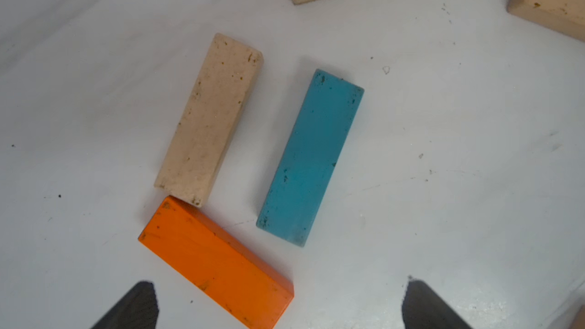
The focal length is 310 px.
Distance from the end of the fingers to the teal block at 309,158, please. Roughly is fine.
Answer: 0.09 metres
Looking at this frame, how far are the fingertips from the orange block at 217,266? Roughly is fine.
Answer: 0.09 metres
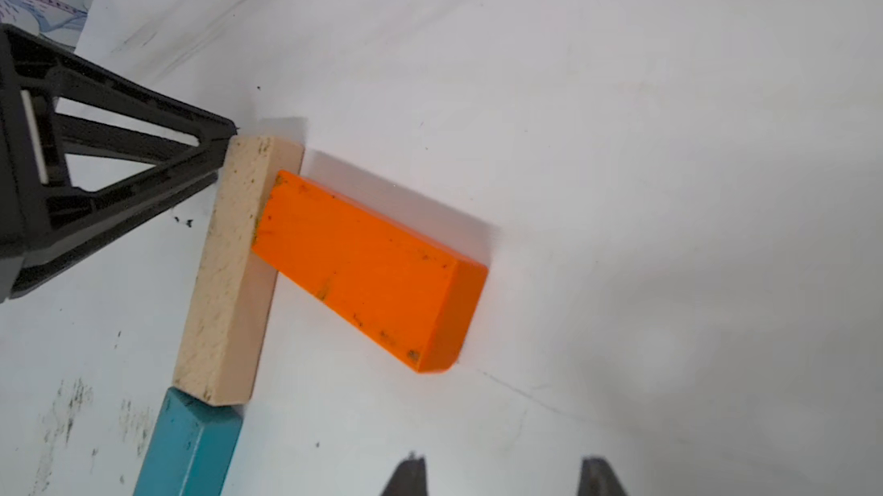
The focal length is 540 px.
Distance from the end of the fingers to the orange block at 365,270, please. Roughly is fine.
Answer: 0.07 metres
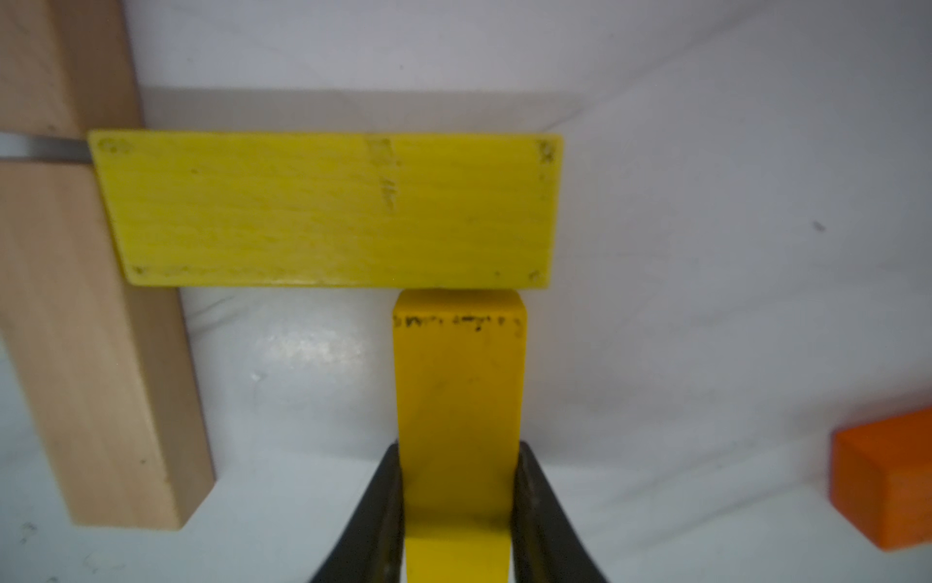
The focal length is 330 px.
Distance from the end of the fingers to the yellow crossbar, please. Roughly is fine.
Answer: 0.08 metres
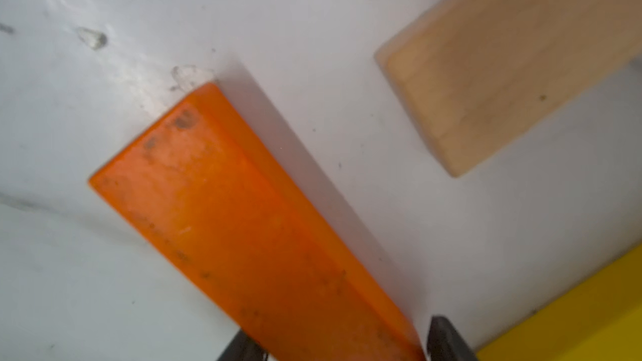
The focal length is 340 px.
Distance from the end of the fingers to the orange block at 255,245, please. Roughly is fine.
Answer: 0.04 metres
